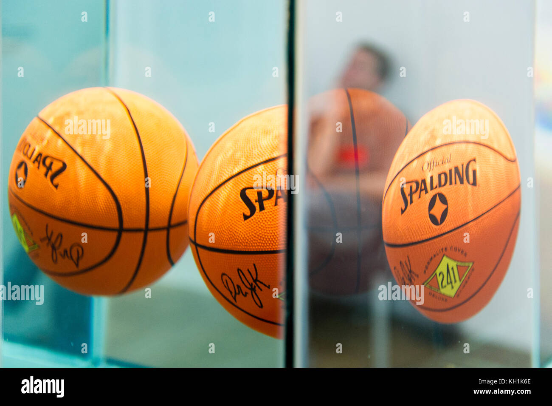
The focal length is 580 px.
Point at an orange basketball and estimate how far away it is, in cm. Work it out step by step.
Location: (244, 220)
Edges: (243, 322), (246, 117)
Size in the image = sqrt((246 - 243)^2 + (322 - 117)^2) = 205 px
Real size ≈ 21.3 cm
Distance = focal length * real size / size in the image = 580 * 21.3 / 205 = 60.3 cm
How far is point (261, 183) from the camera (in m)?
0.589
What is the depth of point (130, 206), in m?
0.668
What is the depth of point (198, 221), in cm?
63.2
